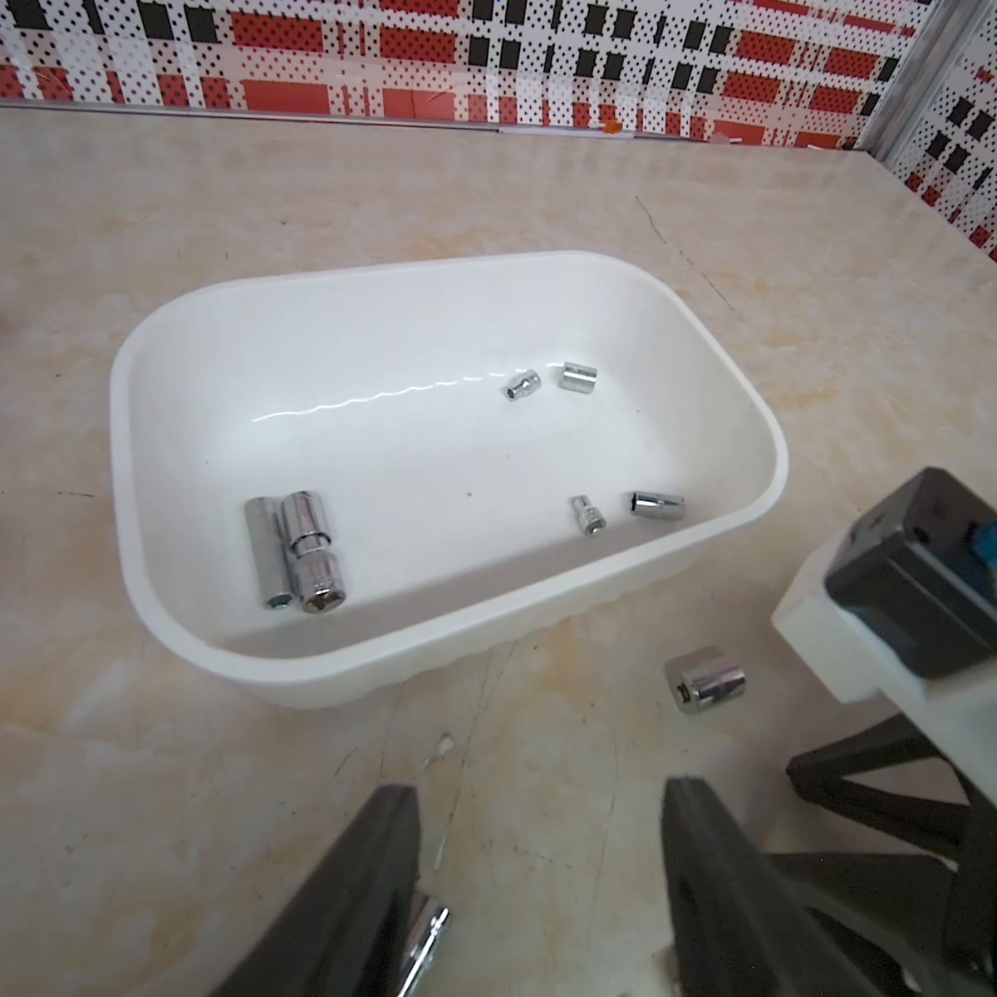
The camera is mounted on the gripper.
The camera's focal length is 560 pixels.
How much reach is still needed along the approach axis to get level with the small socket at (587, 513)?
7.1 inches
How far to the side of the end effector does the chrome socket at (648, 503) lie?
2.2 inches to the right
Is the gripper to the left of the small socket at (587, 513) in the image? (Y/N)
Y
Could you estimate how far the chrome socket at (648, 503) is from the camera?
11.1 inches
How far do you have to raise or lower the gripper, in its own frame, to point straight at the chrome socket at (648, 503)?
1.7 inches down
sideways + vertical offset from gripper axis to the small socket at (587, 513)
1.0 inches to the right and 1.8 inches down
